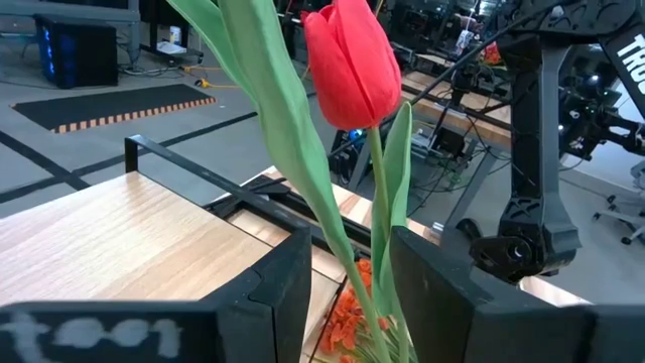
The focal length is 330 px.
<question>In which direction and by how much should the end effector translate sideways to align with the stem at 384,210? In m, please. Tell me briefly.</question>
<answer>0.014 m right or so.</answer>
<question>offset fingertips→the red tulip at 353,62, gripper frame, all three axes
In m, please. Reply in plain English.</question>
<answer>0.001 m left, 0.057 m up and 0.013 m forward in the gripper frame.</answer>
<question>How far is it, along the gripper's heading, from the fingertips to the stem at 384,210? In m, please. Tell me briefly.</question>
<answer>Around 0.024 m forward.</answer>
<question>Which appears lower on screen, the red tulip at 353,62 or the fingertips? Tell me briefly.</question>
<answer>In the picture, the fingertips appear lower than the red tulip at 353,62.</answer>
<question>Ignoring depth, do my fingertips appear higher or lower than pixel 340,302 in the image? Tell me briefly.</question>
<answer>The fingertips are higher in the image.</answer>
